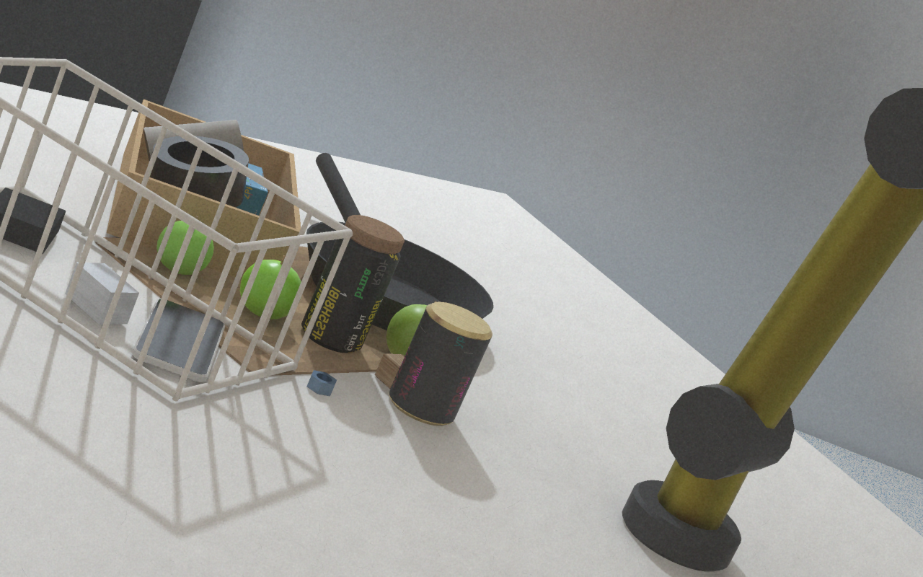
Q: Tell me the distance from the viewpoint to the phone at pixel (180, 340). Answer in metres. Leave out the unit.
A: 1.67
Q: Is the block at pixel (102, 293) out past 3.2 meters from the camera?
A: No.
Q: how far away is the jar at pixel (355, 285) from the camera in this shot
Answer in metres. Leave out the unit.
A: 1.80
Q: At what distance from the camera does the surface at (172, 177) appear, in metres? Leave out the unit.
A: 1.90
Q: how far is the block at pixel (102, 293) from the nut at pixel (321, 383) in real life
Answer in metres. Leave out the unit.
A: 0.23
